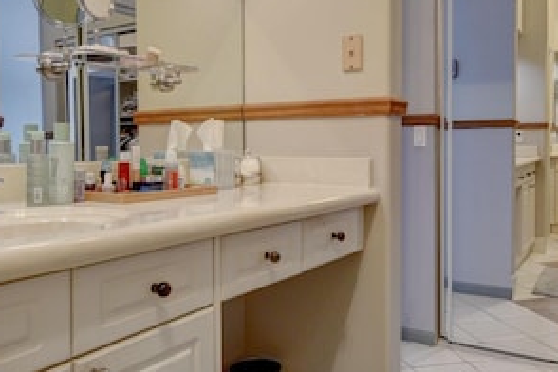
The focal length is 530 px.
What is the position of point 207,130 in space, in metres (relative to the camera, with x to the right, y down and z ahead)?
(-0.25, -0.21, 1.95)

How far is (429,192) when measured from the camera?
8.51ft

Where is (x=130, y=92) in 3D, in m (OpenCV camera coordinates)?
(-0.51, -0.34, 1.90)

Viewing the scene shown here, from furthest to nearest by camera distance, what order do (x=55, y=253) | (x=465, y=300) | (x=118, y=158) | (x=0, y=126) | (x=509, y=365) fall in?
(x=465, y=300)
(x=509, y=365)
(x=118, y=158)
(x=0, y=126)
(x=55, y=253)

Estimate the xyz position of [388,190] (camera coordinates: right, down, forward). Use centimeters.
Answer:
(38, 1, 175)

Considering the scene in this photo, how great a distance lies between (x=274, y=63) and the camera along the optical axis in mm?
1935

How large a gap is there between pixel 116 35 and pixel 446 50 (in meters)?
1.60

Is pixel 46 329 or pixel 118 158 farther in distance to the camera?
pixel 118 158

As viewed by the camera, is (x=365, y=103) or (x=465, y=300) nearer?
(x=365, y=103)

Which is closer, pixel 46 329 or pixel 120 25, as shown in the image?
pixel 46 329

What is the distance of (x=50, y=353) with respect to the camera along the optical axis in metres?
0.90

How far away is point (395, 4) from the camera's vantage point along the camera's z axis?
5.56ft

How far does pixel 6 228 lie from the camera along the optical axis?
3.91ft

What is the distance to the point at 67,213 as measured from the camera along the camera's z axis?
53.4 inches

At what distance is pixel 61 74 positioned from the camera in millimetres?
1620

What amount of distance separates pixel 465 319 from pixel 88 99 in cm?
230

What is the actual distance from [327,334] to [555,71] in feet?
7.62

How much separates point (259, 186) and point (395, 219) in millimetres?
501

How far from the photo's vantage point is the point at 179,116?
2.03m

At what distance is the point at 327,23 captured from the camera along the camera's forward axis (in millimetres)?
1786

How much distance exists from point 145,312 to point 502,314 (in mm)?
2519

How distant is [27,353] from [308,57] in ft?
4.28

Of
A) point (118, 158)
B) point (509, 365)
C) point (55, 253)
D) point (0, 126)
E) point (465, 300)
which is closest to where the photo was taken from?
point (55, 253)
